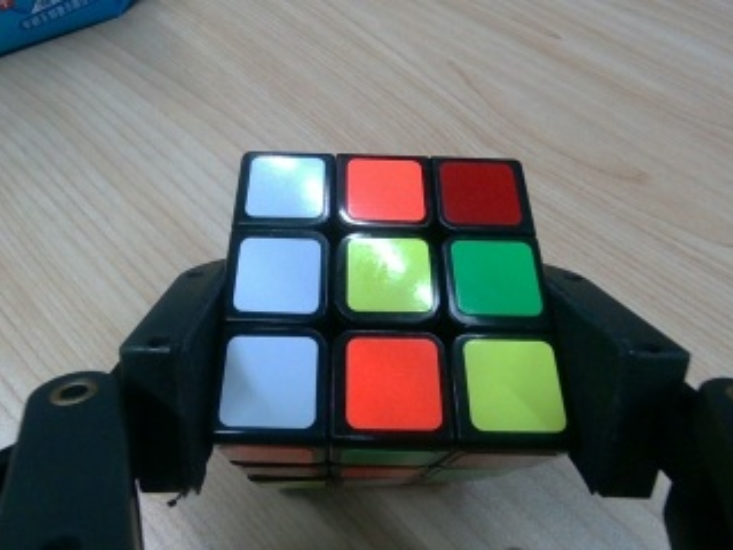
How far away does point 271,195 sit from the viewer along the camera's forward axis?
82 mm

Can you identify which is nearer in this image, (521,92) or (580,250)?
(580,250)

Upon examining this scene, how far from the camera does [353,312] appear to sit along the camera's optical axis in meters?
0.074

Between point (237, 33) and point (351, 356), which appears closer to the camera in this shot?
point (351, 356)

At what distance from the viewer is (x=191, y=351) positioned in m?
0.062

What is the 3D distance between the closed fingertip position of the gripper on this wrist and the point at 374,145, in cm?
10.4

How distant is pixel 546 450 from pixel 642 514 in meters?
0.088

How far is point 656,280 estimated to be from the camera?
17.6 cm

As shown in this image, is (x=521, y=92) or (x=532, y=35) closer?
(x=521, y=92)

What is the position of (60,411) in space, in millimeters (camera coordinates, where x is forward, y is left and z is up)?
(56, 36, -16)

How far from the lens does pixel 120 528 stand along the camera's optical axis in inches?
1.68

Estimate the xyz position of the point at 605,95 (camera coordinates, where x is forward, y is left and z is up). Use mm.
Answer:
(230, -106, 80)

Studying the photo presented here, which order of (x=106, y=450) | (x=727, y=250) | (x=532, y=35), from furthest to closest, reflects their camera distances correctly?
(x=532, y=35), (x=727, y=250), (x=106, y=450)

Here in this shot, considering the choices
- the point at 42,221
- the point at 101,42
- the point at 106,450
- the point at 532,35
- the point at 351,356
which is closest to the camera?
the point at 106,450

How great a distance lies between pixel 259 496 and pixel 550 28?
0.254 m

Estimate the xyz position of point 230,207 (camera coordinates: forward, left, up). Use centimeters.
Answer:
(17.6, 4.9, 2.4)

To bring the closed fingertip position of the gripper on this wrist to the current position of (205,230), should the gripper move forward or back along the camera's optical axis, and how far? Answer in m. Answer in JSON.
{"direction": "forward", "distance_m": 0.056}

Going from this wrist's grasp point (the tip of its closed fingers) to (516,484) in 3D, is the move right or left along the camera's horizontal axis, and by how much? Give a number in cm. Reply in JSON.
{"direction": "right", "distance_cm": 4.0}

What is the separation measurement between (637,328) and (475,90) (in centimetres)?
17.9

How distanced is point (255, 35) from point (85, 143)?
0.318 feet

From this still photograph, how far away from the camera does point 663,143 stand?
0.215 meters

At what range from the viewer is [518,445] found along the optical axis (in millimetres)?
69

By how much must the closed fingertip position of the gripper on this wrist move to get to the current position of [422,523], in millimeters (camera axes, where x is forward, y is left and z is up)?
(14, -14, -56)

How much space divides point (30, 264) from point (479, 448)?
155 millimetres

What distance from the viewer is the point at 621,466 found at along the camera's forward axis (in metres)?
0.067

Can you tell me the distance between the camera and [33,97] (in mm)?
197

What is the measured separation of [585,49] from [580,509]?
213mm
